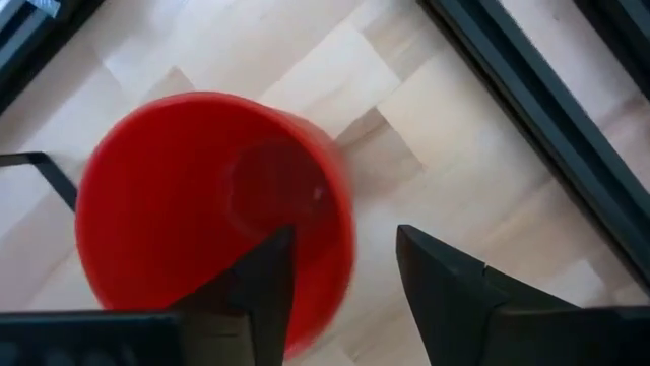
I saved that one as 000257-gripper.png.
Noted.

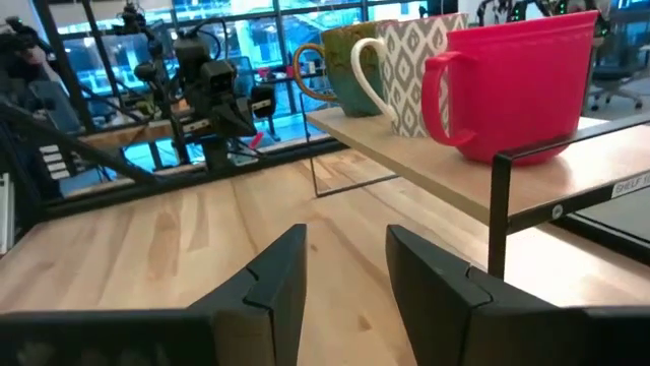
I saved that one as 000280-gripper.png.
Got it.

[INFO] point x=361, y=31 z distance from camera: 0.380 m
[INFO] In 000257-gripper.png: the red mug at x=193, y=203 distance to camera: 0.164 m
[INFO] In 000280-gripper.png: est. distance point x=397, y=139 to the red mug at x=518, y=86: 0.139 m
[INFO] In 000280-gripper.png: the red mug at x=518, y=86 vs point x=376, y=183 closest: the red mug at x=518, y=86
